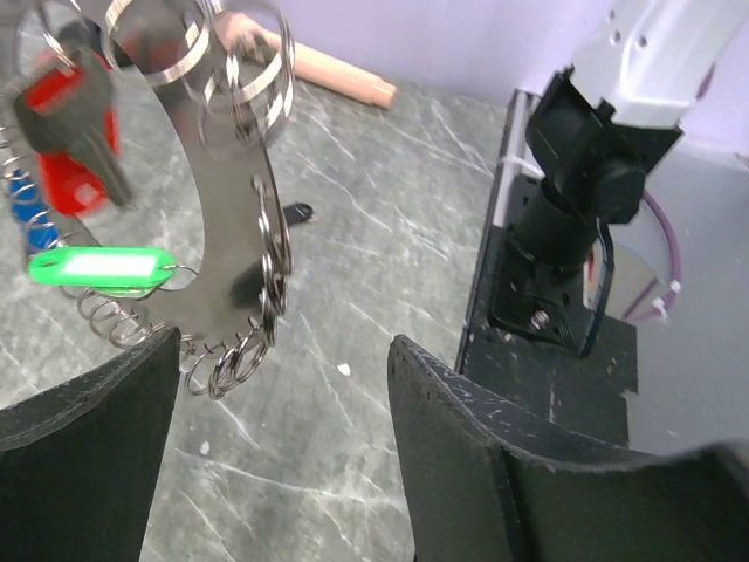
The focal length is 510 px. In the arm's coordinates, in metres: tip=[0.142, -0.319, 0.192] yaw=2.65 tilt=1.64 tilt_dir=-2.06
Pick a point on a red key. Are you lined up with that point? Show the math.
Red key: pixel (64, 187)
Where the gripper would land if lowered straight down: (260, 533)
Gap right in the image: about -0.072 m
Gap up in the image: about 0.041 m
Image right, in the arm's axes = (cos(yaw), sin(yaw)) = (cos(2.65), sin(2.65)) = (-0.882, 0.472)
Image up, in the arm's axes = (-sin(yaw), cos(yaw)) = (-0.472, -0.882)
Move = gap right * image right + gap up * image up = -0.072 * (-0.882, 0.472) + 0.041 * (-0.472, -0.882) = (0.044, -0.070) m
New position = tip + move = (0.142, -0.319) + (0.044, -0.070) = (0.186, -0.389) m
Distance to move = sqrt(0.044^2 + (-0.070)^2) = 0.083 m
Lined up (within 0.02 m)? 0.083 >= 0.02, so no
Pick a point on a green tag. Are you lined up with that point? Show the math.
Green tag: pixel (123, 269)
Where the gripper would land if lowered straight down: (260, 533)
Gap right in the image: about -0.055 m
Gap up in the image: about 0.032 m
Image right, in the arm's axes = (cos(yaw), sin(yaw)) = (cos(2.65), sin(2.65)) = (-0.882, 0.472)
Image up, in the arm's axes = (-sin(yaw), cos(yaw)) = (-0.472, -0.882)
Move = gap right * image right + gap up * image up = -0.055 * (-0.882, 0.472) + 0.032 * (-0.472, -0.882) = (0.033, -0.054) m
New position = tip + move = (0.142, -0.319) + (0.033, -0.054) = (0.175, -0.373) m
Distance to move = sqrt(0.033^2 + (-0.054)^2) = 0.063 m
Lined up (within 0.02 m)? 0.063 >= 0.02, so no
